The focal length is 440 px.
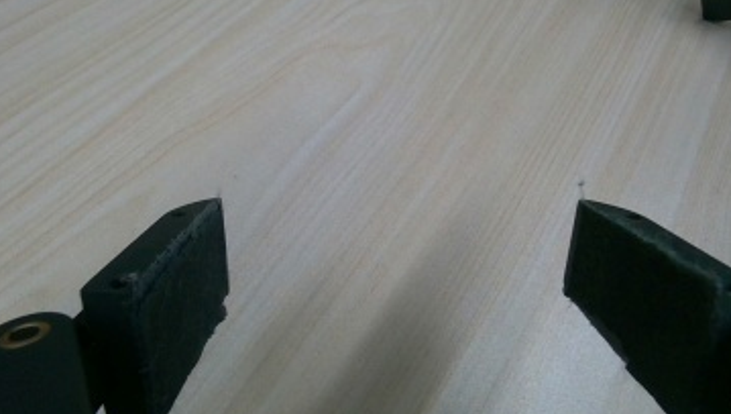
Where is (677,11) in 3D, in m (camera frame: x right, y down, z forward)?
(0.153, -0.096, 0.215)

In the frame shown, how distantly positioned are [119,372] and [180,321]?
1.2cm

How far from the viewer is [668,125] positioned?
0.182 metres

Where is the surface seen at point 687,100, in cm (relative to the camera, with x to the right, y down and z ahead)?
(13.8, -4.5, 18.9)

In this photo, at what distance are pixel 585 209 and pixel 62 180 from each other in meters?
0.154

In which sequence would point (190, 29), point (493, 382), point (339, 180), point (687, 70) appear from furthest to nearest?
point (687, 70), point (190, 29), point (339, 180), point (493, 382)

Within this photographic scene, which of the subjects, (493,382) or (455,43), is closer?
(493,382)

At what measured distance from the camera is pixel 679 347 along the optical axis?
0.070m

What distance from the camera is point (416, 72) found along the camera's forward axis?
0.179m

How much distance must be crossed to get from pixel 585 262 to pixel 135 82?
160 mm

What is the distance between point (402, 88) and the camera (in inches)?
6.88

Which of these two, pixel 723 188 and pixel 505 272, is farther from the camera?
pixel 723 188

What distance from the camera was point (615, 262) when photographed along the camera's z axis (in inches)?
3.24

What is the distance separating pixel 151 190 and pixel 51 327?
3.52 inches

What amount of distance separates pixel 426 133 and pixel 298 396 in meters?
0.100

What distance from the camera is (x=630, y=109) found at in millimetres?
183

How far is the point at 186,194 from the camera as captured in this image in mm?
145

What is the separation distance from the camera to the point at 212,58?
0.562ft

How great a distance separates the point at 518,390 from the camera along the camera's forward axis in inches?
5.13

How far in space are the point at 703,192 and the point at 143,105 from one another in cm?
21.2

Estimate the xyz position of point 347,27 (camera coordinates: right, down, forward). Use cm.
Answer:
(-0.8, -7.6, 18.6)

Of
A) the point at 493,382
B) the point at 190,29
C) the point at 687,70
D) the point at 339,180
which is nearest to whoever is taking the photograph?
the point at 493,382

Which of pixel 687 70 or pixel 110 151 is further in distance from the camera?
pixel 687 70
